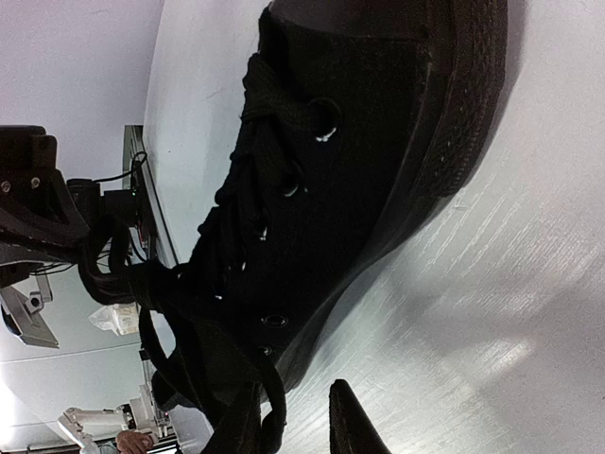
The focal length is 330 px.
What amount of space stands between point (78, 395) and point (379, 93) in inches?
98.54

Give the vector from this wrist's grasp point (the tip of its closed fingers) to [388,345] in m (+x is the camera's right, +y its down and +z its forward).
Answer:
(0.033, -0.007, 0.019)

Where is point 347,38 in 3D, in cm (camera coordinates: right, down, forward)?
(1.1, -4.0, 6.0)

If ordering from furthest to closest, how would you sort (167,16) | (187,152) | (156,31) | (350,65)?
(156,31)
(167,16)
(187,152)
(350,65)

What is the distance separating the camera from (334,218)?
0.249 ft

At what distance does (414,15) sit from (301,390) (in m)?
0.178

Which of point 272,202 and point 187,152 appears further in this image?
point 187,152

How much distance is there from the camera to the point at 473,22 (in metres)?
0.051

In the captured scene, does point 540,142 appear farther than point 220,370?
No

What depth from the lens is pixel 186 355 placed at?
11.9 cm

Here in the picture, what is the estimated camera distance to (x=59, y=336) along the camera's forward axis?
133.7 cm

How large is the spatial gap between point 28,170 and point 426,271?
216 millimetres

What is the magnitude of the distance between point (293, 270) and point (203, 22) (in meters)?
0.280

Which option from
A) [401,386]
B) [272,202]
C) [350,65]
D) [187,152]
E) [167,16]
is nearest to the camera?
[350,65]

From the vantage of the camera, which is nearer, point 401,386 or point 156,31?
point 401,386

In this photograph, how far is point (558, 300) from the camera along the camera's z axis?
63mm

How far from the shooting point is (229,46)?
0.210m

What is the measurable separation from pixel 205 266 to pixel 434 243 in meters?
0.077

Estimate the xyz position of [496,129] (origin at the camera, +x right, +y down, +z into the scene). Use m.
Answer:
(0.054, -0.027, 0.074)

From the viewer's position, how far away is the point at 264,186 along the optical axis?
85 mm

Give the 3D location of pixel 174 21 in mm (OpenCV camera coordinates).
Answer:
(-164, -280, 360)

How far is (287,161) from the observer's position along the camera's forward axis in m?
0.076

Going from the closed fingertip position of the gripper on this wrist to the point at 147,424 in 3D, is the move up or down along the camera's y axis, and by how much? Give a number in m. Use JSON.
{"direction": "down", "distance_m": 0.562}

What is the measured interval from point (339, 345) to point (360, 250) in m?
0.071

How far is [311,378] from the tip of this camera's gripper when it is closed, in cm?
7.0

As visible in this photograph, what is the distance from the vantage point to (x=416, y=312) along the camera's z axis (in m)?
0.102

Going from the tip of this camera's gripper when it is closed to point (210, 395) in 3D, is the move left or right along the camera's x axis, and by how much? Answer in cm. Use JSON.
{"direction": "left", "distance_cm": 3.8}
